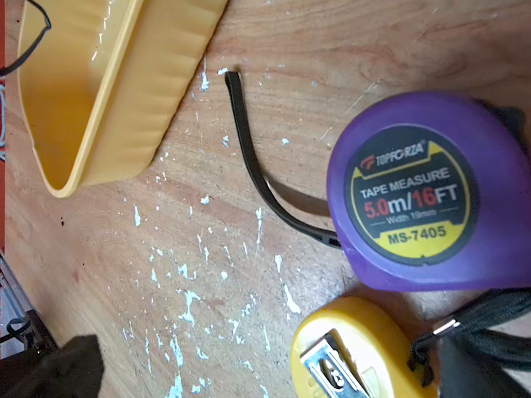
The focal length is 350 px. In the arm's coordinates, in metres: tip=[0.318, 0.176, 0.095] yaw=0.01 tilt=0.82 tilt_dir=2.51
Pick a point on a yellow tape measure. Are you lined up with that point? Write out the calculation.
Yellow tape measure: at (358, 373)
Spot straight below the gripper: (395, 279)
Offset right in the picture: about -0.006 m
Offset up in the picture: about -0.033 m
Picture right, in the arm's axes = (cos(yaw), sin(yaw)) = (cos(0.01), sin(0.01)) = (1.000, 0.010)
Picture up, in the arm's axes = (-sin(yaw), cos(yaw)) = (-0.010, 1.000)
Move = offset right * picture right + offset up * picture up = -0.006 * (1.000, 0.010) + (-0.033) * (-0.010, 1.000) = (-0.006, -0.033) m
New position = tip + move = (0.318, 0.176) + (-0.006, -0.033) = (0.312, 0.143) m
Length of the move = sqrt((-0.006)^2 + (-0.033)^2) = 0.034 m
Lined up (within 0.02 m)? 0.034 >= 0.02, so no
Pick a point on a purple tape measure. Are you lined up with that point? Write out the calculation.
Purple tape measure: at (432, 191)
Spot straight below the gripper: (395, 279)
Offset right in the picture: about 0.026 m
Offset up in the picture: about 0.042 m
Picture right, in the arm's axes = (cos(yaw), sin(yaw)) = (cos(0.01), sin(0.01)) = (1.000, 0.010)
Picture up, in the arm's axes = (-sin(yaw), cos(yaw)) = (-0.010, 1.000)
Move = offset right * picture right + offset up * picture up = 0.026 * (1.000, 0.010) + 0.042 * (-0.010, 1.000) = (0.026, 0.042) m
New position = tip + move = (0.318, 0.176) + (0.026, 0.042) = (0.344, 0.218) m
Length of the move = sqrt(0.026^2 + 0.042^2) = 0.049 m
Lined up (within 0.02 m)? 0.049 >= 0.02, so no
